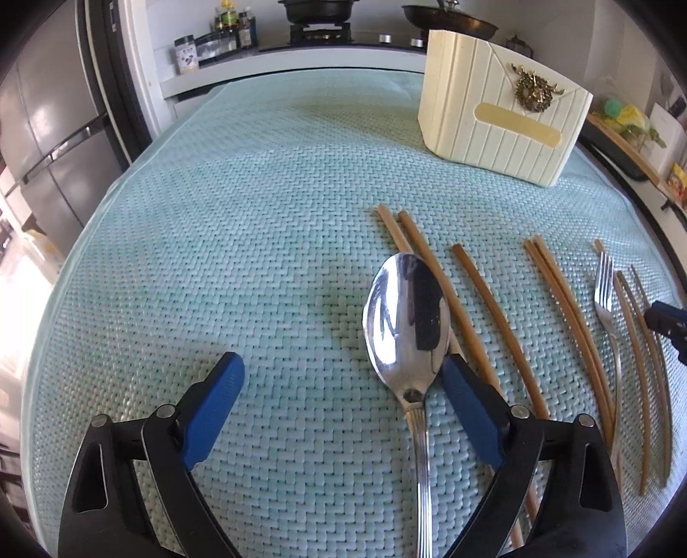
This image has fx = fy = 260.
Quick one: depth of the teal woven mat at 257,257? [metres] Around 0.149 m.
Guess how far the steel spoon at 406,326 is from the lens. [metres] 0.105 m, roughly.
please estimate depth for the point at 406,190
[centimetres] About 18.5 cm.
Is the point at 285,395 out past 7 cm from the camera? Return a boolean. True
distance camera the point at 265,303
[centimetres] It's about 13.2 cm away.
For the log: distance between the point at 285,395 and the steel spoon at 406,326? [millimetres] 60 mm or so.
